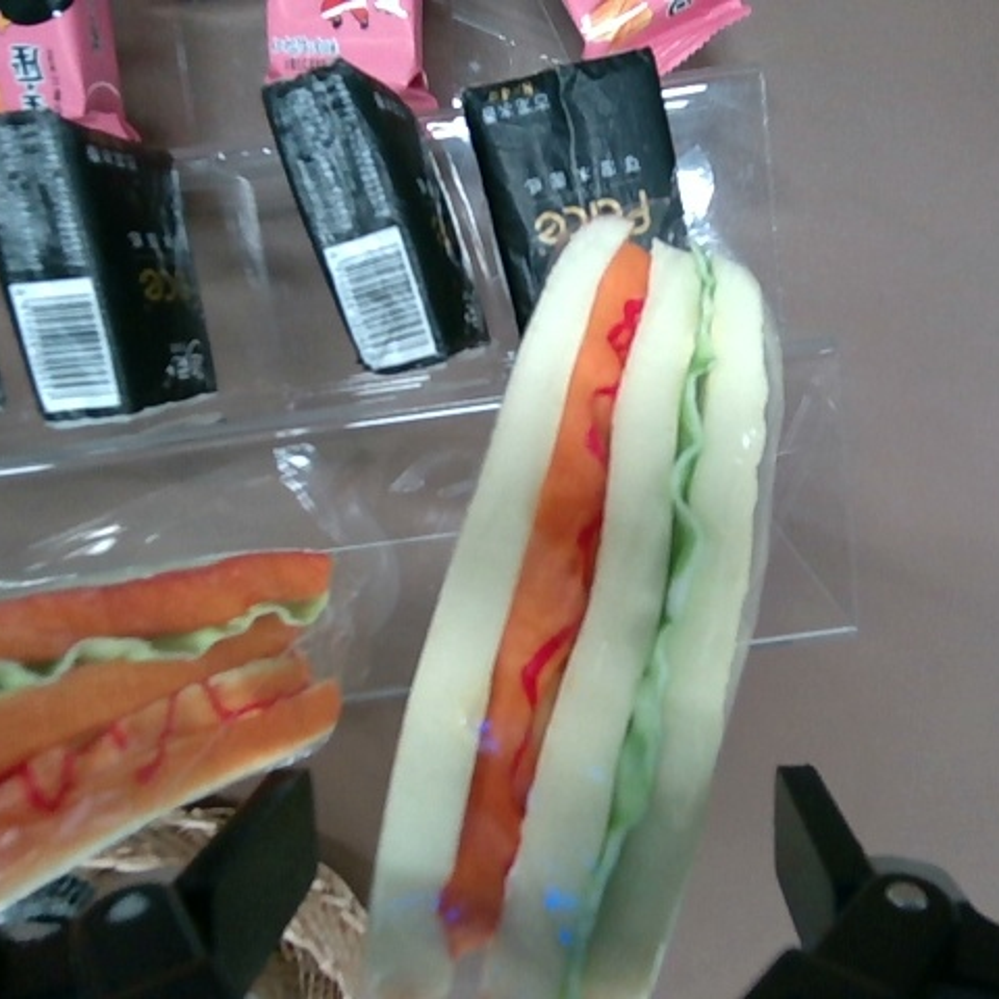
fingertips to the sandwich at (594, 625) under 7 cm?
Yep.
